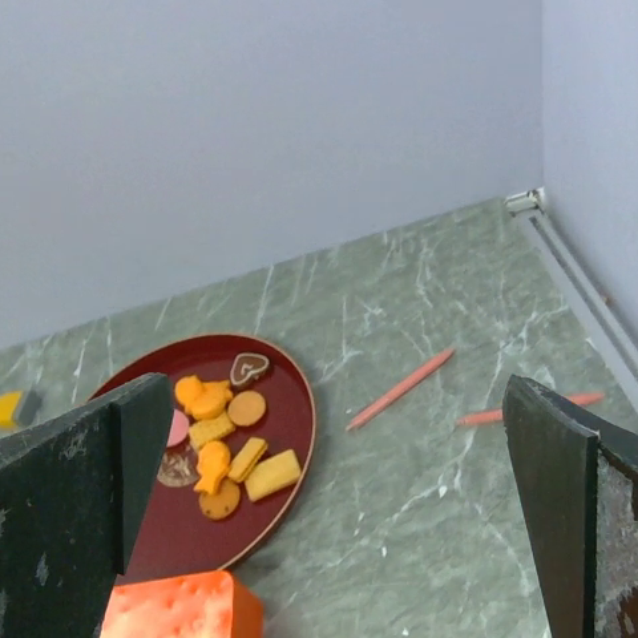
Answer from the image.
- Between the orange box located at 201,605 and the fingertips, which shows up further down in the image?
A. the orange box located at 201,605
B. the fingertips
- A.
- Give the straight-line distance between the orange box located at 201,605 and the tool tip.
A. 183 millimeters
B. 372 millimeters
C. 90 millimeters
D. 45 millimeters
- B.
